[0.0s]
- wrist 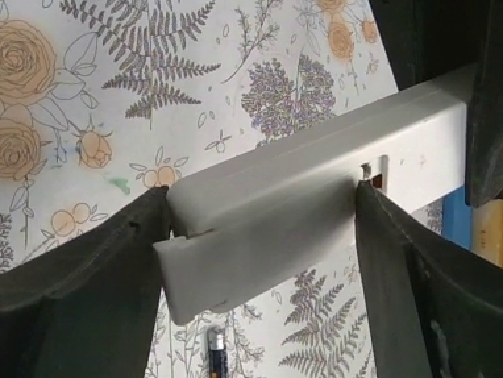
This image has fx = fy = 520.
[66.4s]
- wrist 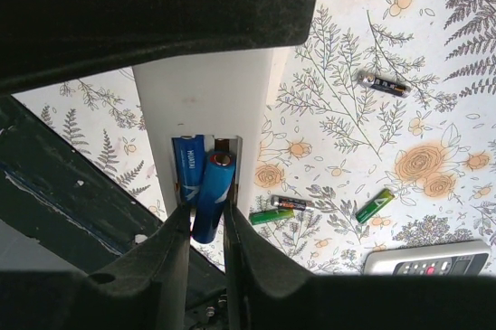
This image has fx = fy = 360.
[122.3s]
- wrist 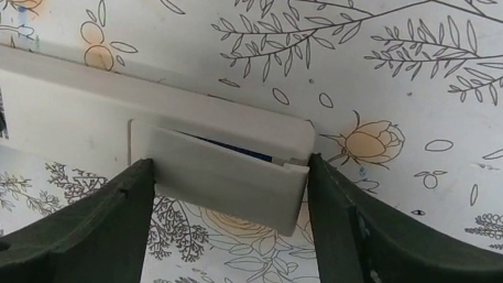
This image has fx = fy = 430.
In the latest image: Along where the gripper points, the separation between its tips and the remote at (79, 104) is 1.8 cm.
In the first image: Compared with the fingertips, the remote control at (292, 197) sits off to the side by 0.8 cm right.
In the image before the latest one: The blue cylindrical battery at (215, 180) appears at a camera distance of 12.2 cm.
